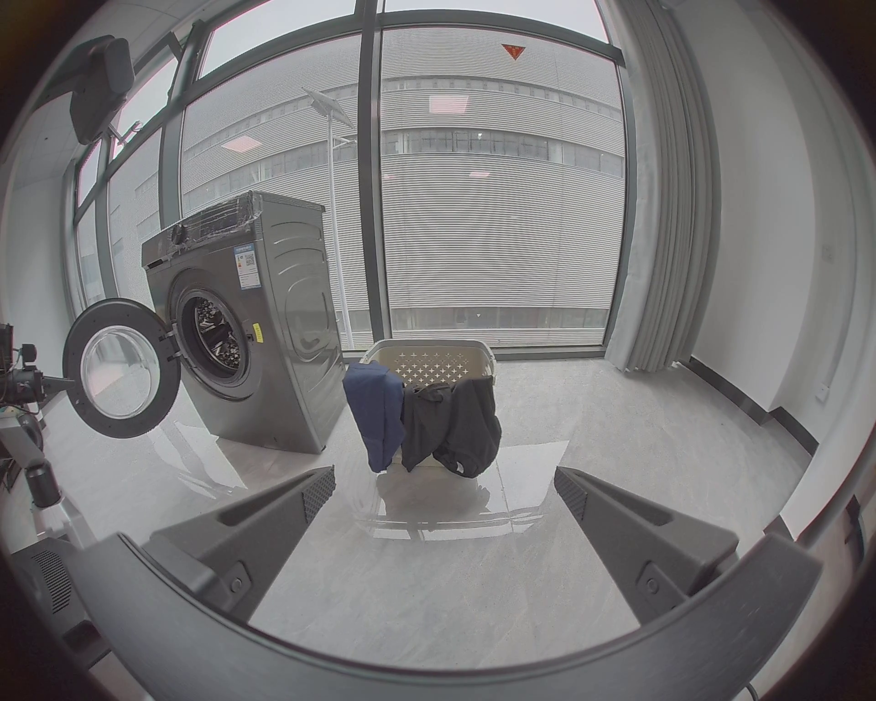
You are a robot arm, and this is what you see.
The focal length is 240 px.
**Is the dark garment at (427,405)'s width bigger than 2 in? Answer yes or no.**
Yes.

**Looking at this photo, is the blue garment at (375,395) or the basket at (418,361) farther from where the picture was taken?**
The basket.

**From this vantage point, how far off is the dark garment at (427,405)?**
56.1 cm.

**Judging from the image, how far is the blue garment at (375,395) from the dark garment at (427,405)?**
12.8 cm.

